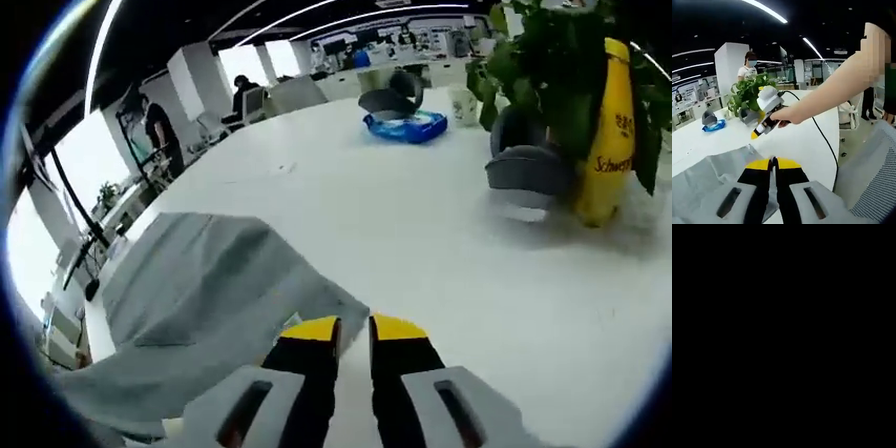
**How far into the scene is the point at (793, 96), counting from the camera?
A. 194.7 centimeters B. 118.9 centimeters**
B

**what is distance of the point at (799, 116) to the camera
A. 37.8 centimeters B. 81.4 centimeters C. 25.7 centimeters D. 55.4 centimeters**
C

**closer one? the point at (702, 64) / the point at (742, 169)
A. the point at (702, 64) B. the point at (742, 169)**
B

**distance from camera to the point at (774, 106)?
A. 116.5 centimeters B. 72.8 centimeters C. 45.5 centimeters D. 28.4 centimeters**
D

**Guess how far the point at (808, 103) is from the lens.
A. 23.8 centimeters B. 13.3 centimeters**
A

